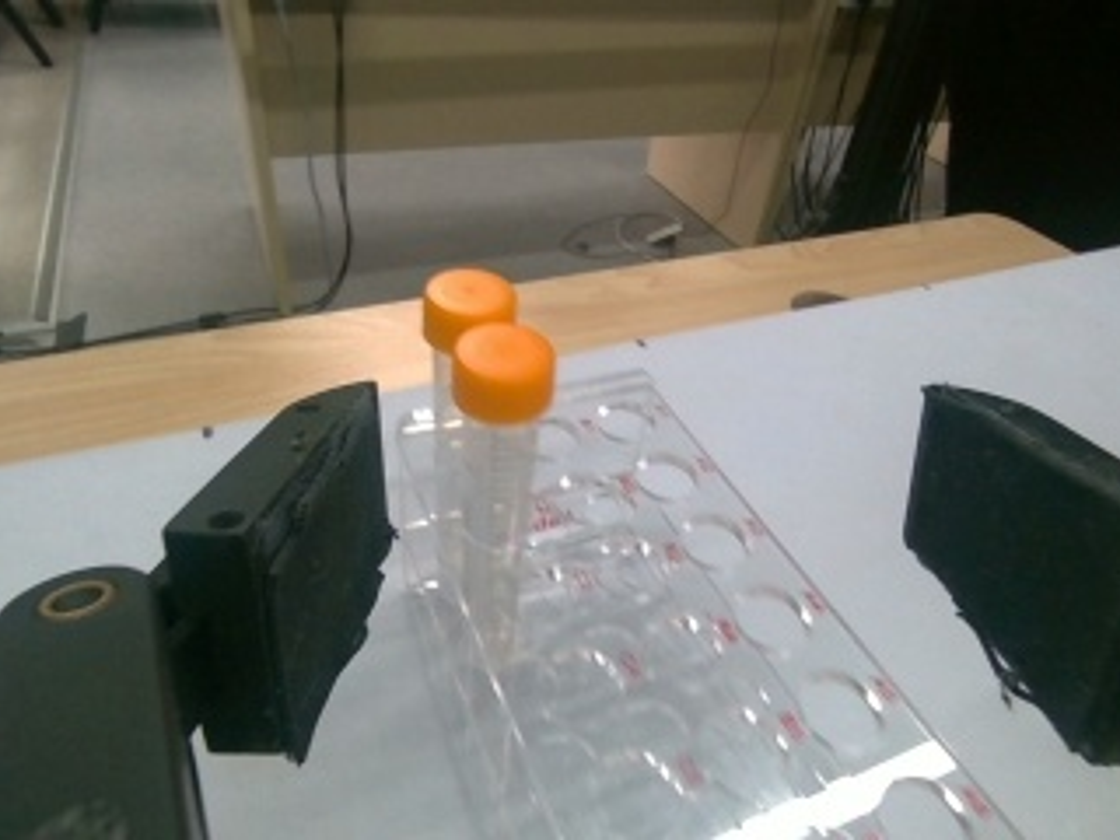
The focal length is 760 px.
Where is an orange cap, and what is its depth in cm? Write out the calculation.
Pixel: (505, 355)
Edge pixels: (453, 372), (554, 372)
Span in pixels = 554 - 453 = 101 px
True span ≈ 2.0 cm
Depth = focal length × true span / span in pixels = 760 × 2.0 / 101 = 15.0 cm
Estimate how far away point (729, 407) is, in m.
0.345
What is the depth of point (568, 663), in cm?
15.9
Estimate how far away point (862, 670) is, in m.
0.163
